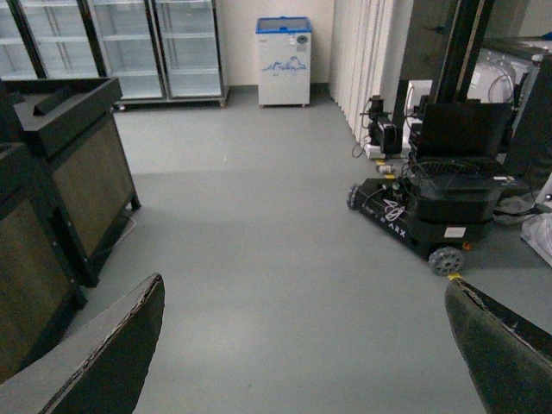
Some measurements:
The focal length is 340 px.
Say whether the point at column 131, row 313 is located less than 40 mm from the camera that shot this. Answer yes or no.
No.
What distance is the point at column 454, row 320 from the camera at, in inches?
About 3.8 in.
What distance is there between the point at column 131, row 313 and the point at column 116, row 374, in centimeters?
About 1.3 cm.
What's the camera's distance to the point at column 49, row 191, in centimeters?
About 110.7 cm.
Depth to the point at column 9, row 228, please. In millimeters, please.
About 935 mm.
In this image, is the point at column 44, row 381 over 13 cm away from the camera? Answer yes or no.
No.
